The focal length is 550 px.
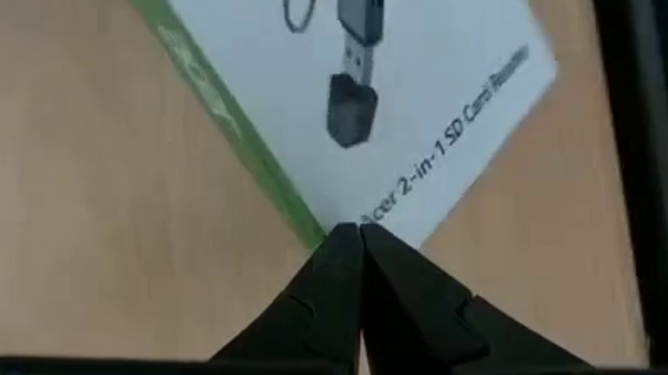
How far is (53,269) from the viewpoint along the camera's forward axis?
0.475 ft

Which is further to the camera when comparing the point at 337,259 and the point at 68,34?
the point at 68,34

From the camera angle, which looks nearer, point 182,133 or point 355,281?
point 355,281

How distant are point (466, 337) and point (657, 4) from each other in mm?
148

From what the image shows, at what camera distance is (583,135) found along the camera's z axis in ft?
0.543

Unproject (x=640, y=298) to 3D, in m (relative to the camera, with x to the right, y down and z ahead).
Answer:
(0.090, 0.032, 0.170)

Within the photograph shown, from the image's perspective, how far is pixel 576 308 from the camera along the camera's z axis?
0.167 m

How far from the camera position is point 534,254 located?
16.4 centimetres

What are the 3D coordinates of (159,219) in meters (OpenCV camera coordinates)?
(-0.049, 0.009, 0.148)

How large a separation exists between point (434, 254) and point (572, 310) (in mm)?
44

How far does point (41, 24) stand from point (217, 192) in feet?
0.223

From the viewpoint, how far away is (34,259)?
14.4cm

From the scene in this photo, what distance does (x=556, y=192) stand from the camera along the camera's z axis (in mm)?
165

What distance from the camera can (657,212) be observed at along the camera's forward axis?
0.166m

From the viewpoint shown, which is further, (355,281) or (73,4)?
(73,4)

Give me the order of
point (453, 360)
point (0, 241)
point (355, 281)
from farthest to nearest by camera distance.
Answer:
point (0, 241), point (355, 281), point (453, 360)

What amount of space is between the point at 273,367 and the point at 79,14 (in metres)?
0.141

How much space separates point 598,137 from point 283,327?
0.135 meters

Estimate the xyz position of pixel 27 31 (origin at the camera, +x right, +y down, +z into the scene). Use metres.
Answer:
(-0.085, -0.043, 0.142)

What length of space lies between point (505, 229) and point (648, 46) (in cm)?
6.8

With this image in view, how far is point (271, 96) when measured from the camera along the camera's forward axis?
0.106 meters

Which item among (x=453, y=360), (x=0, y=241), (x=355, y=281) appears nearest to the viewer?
(x=453, y=360)

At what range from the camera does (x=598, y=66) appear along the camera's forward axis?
0.545 feet
